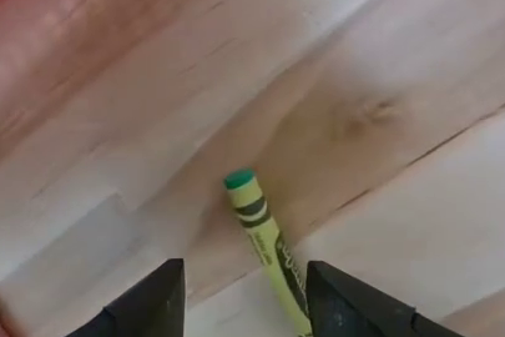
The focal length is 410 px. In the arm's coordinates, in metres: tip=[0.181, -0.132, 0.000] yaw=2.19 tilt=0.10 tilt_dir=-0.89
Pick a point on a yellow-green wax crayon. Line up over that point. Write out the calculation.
Yellow-green wax crayon: pixel (272, 246)
Where the gripper would land: (248, 257)
Error right in the image ~ 0.006 m
Error up in the image ~ 0.005 m
Image right, in the arm's axes = (cos(yaw), sin(yaw)) = (cos(2.19), sin(2.19)) = (-0.580, 0.814)
Image up, in the arm's axes = (-sin(yaw), cos(yaw)) = (-0.814, -0.580)
Move = error right * image right + error up * image up = 0.006 * (-0.580, 0.814) + 0.005 * (-0.814, -0.580) = (-0.008, 0.002) m
Target = tip + move = (0.181, -0.132) + (-0.008, 0.002) = (0.173, -0.130) m
Distance to move = sqrt((-0.008)**2 + 0.002**2) = 0.008 m
Lined up to begin with (within 0.02 m)? 0.008 < 0.02, so yes
